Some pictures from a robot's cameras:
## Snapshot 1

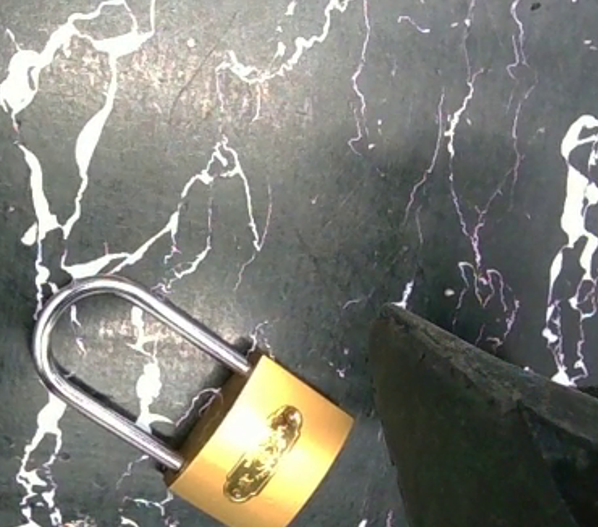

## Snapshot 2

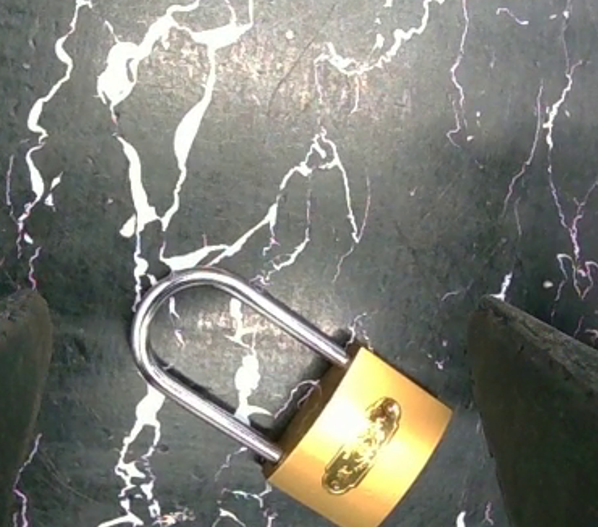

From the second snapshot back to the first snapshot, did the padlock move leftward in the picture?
yes
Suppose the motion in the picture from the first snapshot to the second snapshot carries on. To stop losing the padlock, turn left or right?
right
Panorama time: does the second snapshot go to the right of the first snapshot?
no
